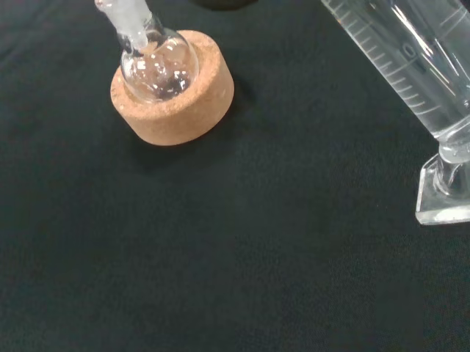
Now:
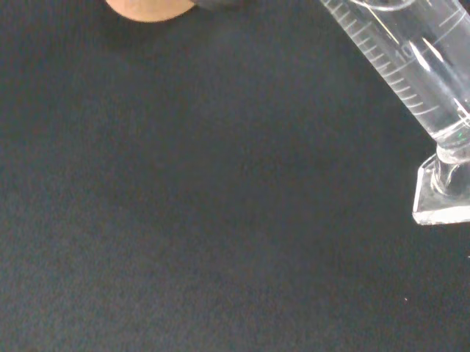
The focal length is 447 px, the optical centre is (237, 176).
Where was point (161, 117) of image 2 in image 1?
[189, 226]
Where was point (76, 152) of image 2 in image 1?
[105, 272]
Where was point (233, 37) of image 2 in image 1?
[253, 146]
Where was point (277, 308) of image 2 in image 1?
out of view
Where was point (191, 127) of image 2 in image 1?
[218, 230]
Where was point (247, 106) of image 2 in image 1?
[273, 203]
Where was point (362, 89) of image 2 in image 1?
[387, 171]
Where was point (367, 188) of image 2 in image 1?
[415, 268]
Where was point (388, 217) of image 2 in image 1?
[447, 296]
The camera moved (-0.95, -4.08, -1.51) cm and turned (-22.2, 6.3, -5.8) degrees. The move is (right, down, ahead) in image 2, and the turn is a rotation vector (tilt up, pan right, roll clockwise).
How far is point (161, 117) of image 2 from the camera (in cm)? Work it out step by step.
Same point in image 1: (189, 226)
Lens distortion: small
Without the rotation = (189, 226) rotated by (22.2, -6.3, 5.8) degrees = (139, 41)
Parallax in y = 41 - 117 = -76 px
Pixels from centre = 41 - 176 = -135 px
Depth = (focal length · move down - pixels from centre · move ahead) / parallax = (447 · (-4.08) - (-135) · (-1.51)) / (-76) = (-1823.76 - 203.85) / (-76) = -2027.61 / (-76) = 26.7 cm
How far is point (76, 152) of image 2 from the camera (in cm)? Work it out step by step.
Same point in image 1: (105, 272)
Lens distortion: small
Without the rotation = (105, 272) rotated by (22.2, -6.3, 5.8) degrees = (49, 80)
Parallax in y = 80 - 152 = -72 px
Pixels from centre = 80 - 176 = -96 px
Depth = (focal length · move down - pixels from centre · move ahead) / parallax = (447 · (-4.08) - (-96) · (-1.51)) / (-72) = (-1823.76 - 144.96) / (-72) = -1968.72 / (-72) = 27.3 cm
